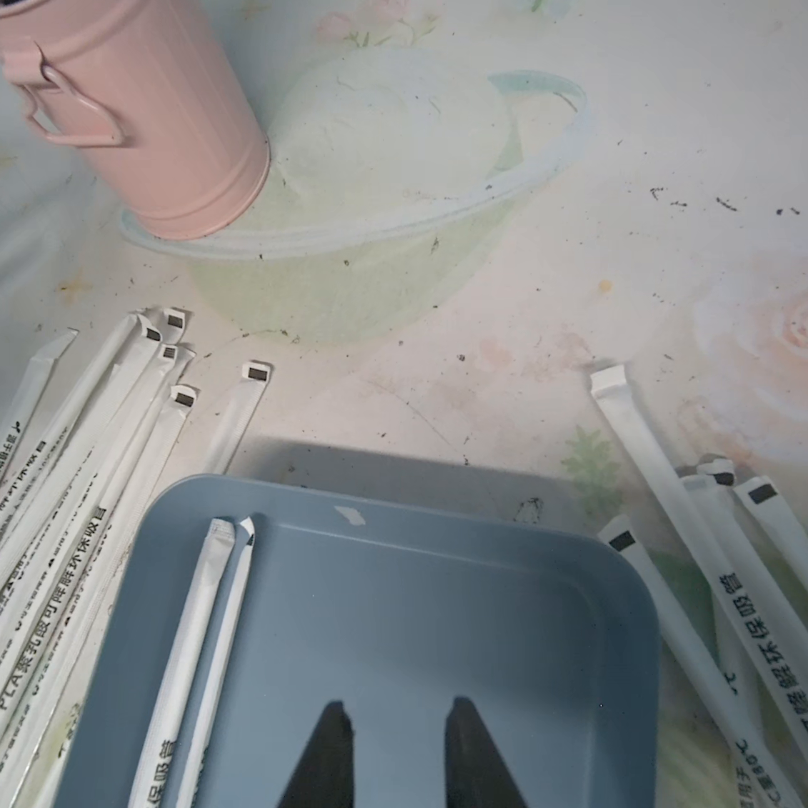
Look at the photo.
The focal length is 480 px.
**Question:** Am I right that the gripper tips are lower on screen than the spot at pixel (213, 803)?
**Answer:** No.

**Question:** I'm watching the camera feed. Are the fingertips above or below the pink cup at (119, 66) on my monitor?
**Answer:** The fingertips appear below the pink cup at (119, 66) in the frame.

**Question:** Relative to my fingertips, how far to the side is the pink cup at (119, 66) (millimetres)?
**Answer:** It's 113 mm left.

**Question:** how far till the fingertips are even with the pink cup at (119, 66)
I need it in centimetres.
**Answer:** Looks like 18.2 cm.

